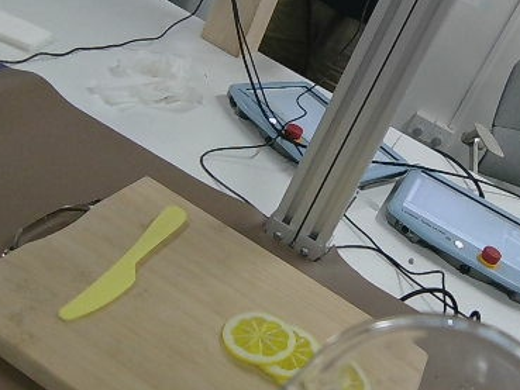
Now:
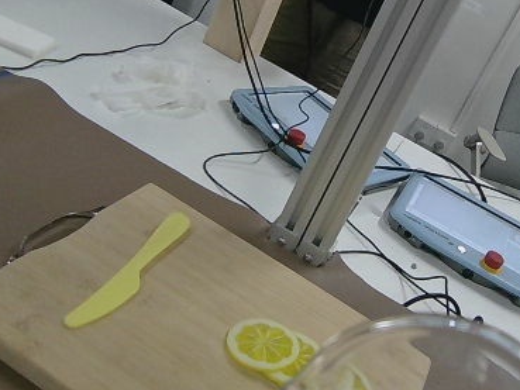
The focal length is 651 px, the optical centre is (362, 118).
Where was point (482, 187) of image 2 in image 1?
[480, 183]
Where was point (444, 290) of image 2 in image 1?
[441, 285]
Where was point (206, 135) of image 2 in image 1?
[203, 130]
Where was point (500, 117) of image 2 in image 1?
[498, 113]
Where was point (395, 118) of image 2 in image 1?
[392, 112]
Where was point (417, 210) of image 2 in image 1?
[415, 205]
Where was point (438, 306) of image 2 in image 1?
[435, 300]
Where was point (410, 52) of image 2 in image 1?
[408, 46]
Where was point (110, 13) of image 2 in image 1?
[107, 7]
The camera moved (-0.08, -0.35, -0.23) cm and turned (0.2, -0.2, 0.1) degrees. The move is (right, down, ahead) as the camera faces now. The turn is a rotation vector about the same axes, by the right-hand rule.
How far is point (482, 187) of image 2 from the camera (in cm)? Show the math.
Match in image 1: (480, 183)
Lens distortion: small
With the camera's turn undone = (480, 183) rotated by (-0.2, 0.2, -0.1) degrees = (483, 185)
Shift in y = 185 − 187 = -2 px, too small to triangulate
Estimated depth ≈ 129.1 cm
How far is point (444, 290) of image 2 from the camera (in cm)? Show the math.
Match in image 1: (441, 285)
Lens distortion: small
With the camera's turn undone = (441, 285) rotated by (-0.2, 0.2, -0.1) degrees = (444, 287)
Shift in y = 287 − 290 = -3 px, too small to triangulate
Estimated depth ≈ 93.4 cm
